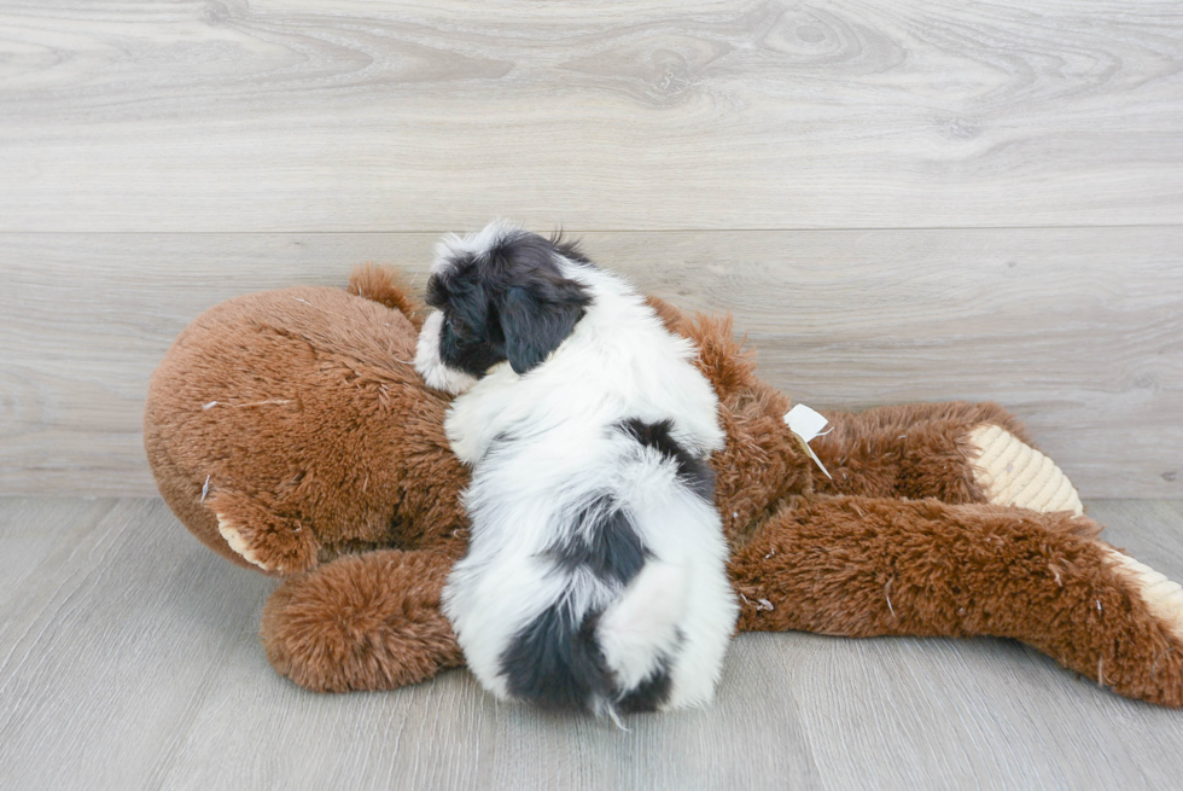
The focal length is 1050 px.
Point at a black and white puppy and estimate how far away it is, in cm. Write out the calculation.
Location: (578, 480)
Edges: (513, 226), (633, 708)
Span in pixels = sqrt((633 - 513)**2 + (708 - 226)**2) = 497 px
Physical span ~ 25.4 cm
Distance = focal length * physical span / span in pixels = 1050 * 25.4 / 497 = 53.7 cm
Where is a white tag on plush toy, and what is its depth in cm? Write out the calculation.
Location: (808, 430)
Edges: (797, 405), (831, 480)
Span in pixels = sqrt((831 - 797)**2 + (480 - 405)**2) = 82 px
Physical span ~ 5.1 cm
Distance = focal length * physical span / span in pixels = 1050 * 5.1 / 82 = 65.3 cm
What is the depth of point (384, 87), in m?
0.663
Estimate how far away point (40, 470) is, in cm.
77.1
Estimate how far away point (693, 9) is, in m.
0.655
